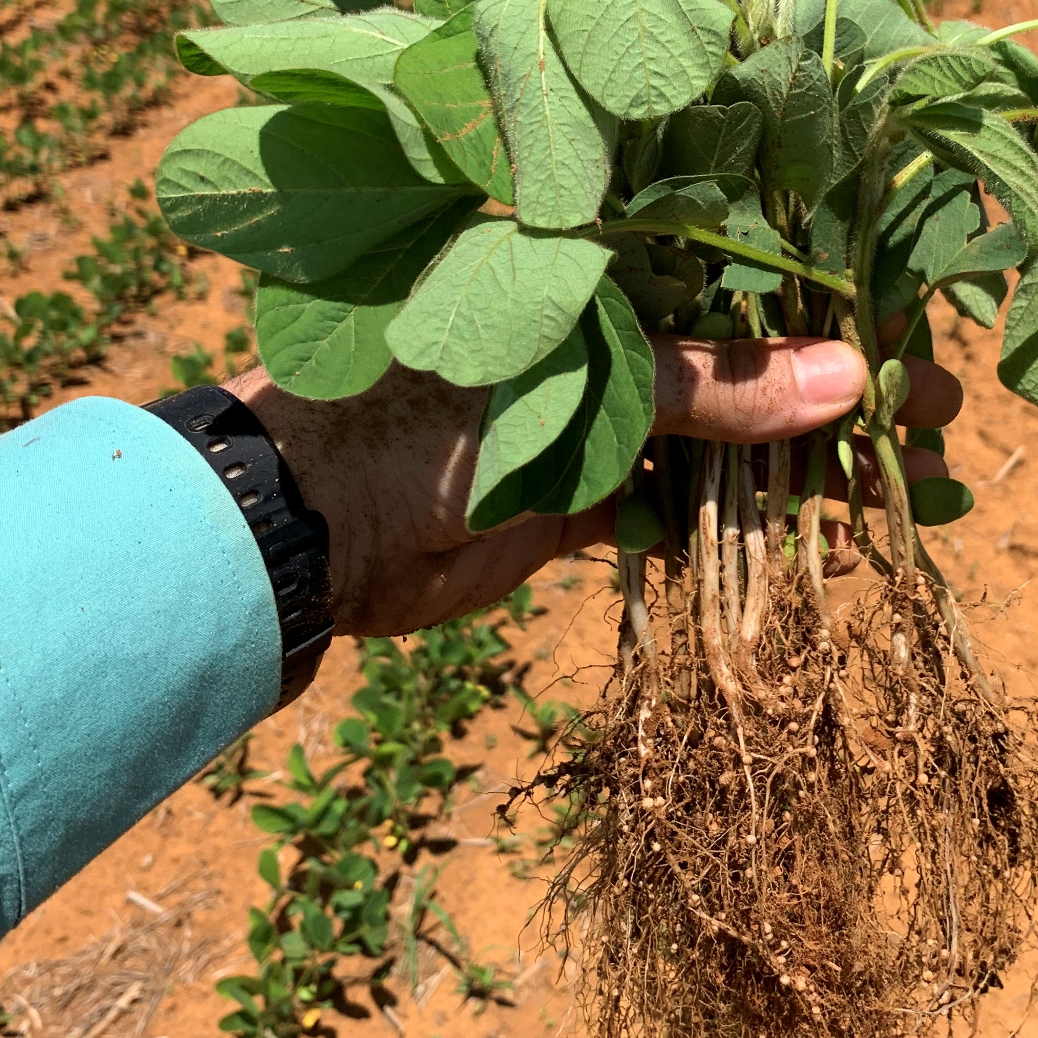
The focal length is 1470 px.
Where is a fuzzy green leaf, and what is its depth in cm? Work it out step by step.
Location: (291, 188)
Endpoints: (155, 185), (463, 191)
Size in pixels = √((463 - 155)² + (191 - 185)²) = 308 px
Physical size ≈ 5.9 cm
Depth = focal length · physical size / size in pixels = 1470 · 5.9 / 308 = 28.2 cm
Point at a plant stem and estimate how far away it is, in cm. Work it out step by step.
Location: (872, 357)
Endpoints: (872, 142), (901, 573)
Size in pixels = √((901 - 872)² + (573 - 142)²) = 432 px
Physical size ≈ 10.0 cm
Depth = focal length · physical size / size in pixels = 1470 · 10.0 / 432 = 34.0 cm
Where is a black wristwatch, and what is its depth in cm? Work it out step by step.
Location: (266, 520)
Endpoints: (206, 386), (317, 669)
Size in pixels = √((317 - 206)² + (669 - 386)²) = 304 px
Physical size ≈ 6.6 cm
Depth = focal length · physical size / size in pixels = 1470 · 6.6 / 304 = 31.9 cm
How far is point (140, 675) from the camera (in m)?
0.299
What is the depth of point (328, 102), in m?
0.275
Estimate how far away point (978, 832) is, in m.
0.364
